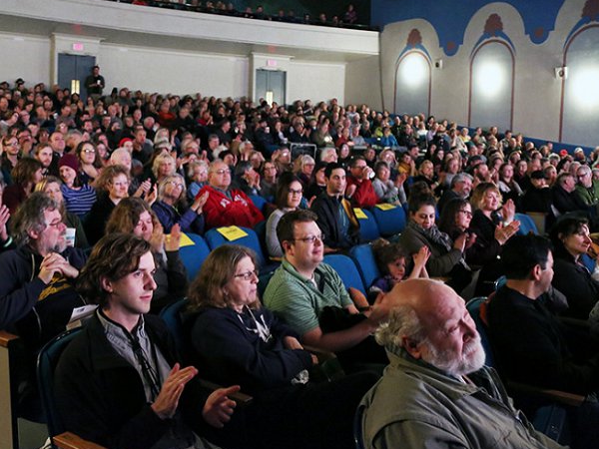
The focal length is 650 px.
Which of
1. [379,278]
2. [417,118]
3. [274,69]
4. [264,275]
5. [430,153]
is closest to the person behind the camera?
[264,275]

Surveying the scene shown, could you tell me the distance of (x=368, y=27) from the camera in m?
17.8

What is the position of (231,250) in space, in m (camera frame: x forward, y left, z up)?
(2.28, 0.24, -0.09)

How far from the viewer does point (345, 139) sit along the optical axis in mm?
11899

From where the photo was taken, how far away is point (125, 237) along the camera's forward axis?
1962 mm

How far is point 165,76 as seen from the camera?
53.8 feet

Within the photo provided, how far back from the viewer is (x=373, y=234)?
17.8ft

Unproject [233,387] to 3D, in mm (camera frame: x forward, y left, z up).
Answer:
(1923, 195, -479)

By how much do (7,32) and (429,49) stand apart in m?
9.96

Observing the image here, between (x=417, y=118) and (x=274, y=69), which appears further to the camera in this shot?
(x=274, y=69)

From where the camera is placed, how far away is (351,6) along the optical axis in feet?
59.5

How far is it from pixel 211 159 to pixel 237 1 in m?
10.4

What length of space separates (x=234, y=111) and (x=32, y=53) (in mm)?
5035

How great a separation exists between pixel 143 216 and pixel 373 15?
1630cm

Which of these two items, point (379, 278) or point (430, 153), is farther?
point (430, 153)

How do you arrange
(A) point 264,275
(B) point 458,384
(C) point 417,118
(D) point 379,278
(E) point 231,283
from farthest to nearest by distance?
(C) point 417,118 > (D) point 379,278 > (A) point 264,275 > (E) point 231,283 > (B) point 458,384

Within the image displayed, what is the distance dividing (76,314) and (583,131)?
1280 cm

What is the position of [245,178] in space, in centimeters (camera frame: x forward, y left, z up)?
(598, 50, 42)

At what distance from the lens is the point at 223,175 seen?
489cm

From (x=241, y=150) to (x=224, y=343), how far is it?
5.55 metres

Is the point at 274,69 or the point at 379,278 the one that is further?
the point at 274,69

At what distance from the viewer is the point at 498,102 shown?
15046 millimetres

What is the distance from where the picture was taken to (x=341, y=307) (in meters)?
2.87
